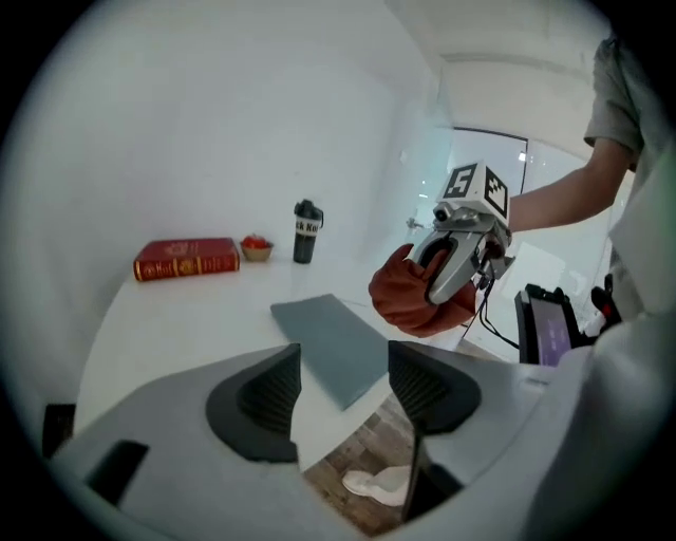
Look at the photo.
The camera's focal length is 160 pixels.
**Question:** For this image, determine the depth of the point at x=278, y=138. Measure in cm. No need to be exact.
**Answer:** 46

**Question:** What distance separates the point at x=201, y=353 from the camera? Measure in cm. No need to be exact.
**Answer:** 17

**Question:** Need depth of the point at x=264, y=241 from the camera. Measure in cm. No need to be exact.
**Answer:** 50

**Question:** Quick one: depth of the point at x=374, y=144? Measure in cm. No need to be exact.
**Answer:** 74

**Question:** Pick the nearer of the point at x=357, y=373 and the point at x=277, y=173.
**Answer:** point at x=357, y=373

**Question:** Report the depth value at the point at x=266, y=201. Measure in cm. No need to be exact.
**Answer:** 54

